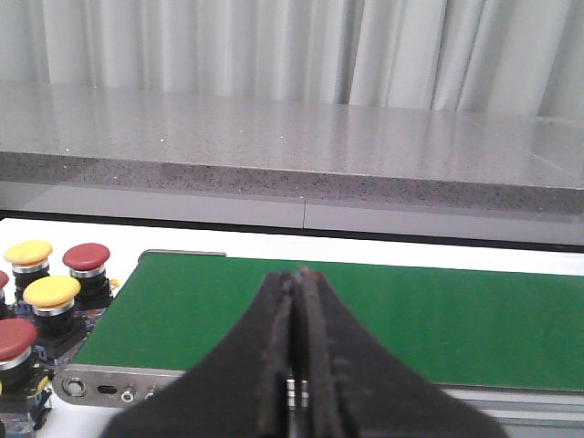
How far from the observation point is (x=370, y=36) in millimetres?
997

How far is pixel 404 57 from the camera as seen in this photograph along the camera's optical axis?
1017 mm

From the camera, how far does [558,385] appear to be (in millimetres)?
283

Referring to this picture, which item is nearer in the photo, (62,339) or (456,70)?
(62,339)

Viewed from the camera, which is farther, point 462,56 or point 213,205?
point 462,56

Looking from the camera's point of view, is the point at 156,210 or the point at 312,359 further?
the point at 156,210

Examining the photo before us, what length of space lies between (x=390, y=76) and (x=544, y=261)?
584mm

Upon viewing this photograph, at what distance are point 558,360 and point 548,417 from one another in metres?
0.040

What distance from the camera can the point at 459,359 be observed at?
0.986ft

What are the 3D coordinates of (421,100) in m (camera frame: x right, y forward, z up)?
(0.307, 1.074, 0.234)

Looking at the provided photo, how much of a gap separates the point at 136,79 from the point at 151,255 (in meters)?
0.725

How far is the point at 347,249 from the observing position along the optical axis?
0.588 meters

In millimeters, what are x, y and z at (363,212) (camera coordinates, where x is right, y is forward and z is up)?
(98, 616, -18)

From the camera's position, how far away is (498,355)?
30.7cm

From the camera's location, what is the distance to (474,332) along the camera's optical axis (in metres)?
0.330

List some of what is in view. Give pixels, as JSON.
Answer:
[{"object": "green conveyor belt", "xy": [365, 319]}]

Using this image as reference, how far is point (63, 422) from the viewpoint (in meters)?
0.316

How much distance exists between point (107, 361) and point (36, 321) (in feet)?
0.323
